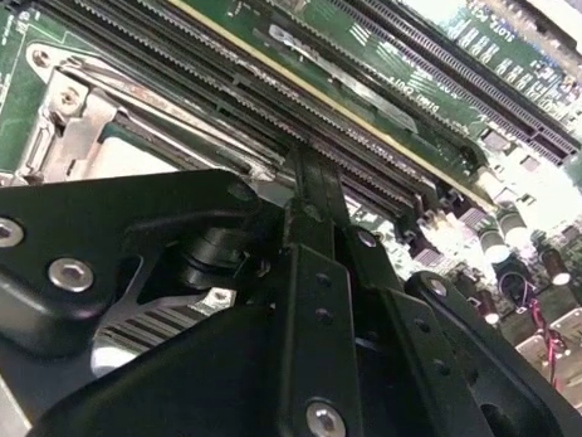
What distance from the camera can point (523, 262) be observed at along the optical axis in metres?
0.187

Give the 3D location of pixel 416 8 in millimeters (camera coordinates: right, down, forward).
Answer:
(34, -58, 135)

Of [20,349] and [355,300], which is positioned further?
[355,300]

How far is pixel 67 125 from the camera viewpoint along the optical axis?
15.7 cm

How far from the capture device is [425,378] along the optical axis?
0.082 meters

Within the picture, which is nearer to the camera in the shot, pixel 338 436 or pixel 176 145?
pixel 338 436

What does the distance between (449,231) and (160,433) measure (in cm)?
12.1

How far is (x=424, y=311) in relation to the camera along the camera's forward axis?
3.98 inches

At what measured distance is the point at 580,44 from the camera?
71mm

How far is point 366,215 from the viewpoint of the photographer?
0.181 metres

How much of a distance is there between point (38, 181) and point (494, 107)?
0.150 metres

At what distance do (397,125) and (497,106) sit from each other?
28 millimetres

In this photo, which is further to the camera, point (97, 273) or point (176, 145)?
point (176, 145)

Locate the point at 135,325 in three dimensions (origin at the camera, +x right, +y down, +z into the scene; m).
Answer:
(-0.069, 0.048, 0.221)

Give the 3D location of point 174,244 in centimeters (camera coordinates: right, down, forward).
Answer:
(-2.5, 0.6, 10.8)

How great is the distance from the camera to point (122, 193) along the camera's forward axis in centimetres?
9.4

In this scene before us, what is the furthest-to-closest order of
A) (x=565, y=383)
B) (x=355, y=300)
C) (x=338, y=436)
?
(x=565, y=383), (x=355, y=300), (x=338, y=436)

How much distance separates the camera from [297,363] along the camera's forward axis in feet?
0.238

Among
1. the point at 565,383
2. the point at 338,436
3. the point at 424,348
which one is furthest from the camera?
the point at 565,383

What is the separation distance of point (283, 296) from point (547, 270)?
13.2 cm

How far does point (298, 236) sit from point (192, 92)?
0.217 feet

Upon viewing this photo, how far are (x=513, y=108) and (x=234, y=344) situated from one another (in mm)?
107

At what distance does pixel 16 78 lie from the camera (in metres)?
0.154
